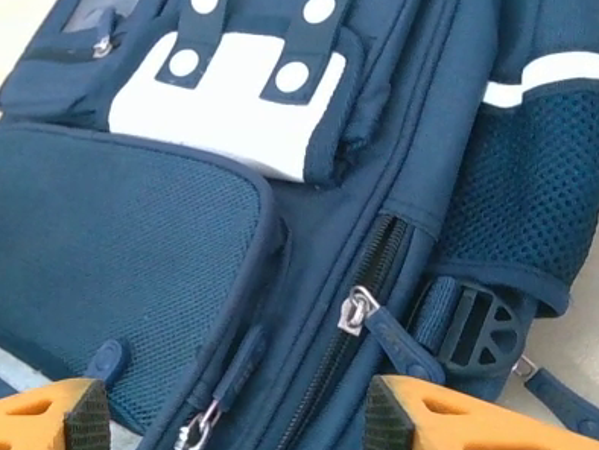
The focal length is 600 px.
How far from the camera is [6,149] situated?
30.3cm

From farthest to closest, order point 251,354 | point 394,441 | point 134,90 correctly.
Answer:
1. point 134,90
2. point 251,354
3. point 394,441

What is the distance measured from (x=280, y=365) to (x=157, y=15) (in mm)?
198

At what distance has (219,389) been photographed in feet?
0.615

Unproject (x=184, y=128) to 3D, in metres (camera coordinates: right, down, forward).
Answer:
(-0.049, -0.041, 0.250)

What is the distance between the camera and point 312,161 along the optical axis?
0.707 feet

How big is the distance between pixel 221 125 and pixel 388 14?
0.078 meters

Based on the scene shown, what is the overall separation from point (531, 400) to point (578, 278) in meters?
0.049

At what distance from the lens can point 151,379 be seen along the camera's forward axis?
196 millimetres

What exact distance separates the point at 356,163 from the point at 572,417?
0.370ft

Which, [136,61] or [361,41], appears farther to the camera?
[136,61]

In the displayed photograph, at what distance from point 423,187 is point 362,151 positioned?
2.7cm

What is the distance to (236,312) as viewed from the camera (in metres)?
0.196

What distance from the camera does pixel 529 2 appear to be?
23.3 cm

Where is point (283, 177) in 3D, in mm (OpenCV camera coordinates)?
(-6, -18, 223)

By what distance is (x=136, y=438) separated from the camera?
189 mm

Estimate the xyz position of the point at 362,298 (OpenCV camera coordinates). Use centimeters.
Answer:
(2.0, 2.4, 20.0)

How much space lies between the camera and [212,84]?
255mm

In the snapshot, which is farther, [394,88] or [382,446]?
[394,88]

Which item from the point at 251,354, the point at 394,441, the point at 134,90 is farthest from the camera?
the point at 134,90

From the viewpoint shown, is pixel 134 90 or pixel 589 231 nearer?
pixel 589 231

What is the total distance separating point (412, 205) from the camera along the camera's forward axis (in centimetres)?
20.7
